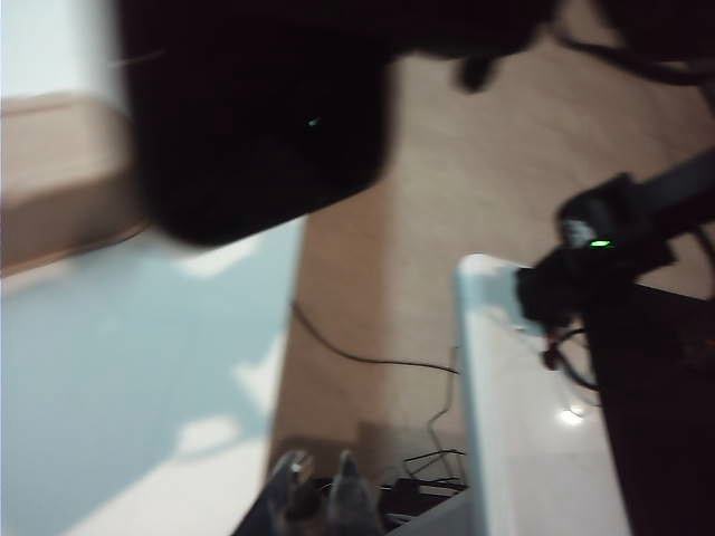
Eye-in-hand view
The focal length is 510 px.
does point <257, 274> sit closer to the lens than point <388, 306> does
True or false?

True

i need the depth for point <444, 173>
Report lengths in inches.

71.3 inches

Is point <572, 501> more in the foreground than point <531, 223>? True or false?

True

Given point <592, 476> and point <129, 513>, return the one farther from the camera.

Point <592, 476>

